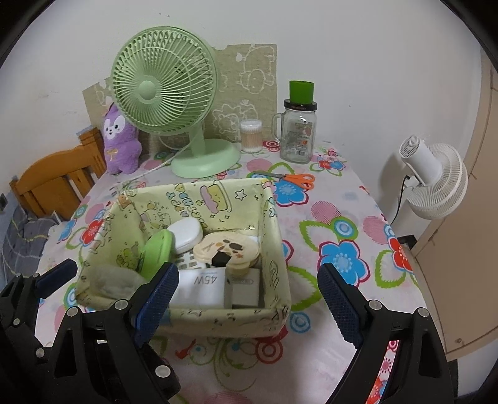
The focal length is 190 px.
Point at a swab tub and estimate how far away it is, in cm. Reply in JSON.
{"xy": [251, 135], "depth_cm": 44.3}
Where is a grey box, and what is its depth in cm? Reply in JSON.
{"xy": [246, 289], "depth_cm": 19.0}
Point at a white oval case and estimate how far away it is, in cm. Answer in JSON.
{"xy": [187, 233], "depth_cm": 22.0}
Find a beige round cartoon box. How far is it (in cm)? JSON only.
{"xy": [227, 249], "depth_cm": 22.5}
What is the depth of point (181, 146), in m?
0.531
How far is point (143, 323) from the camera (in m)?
0.066
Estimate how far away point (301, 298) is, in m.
0.210
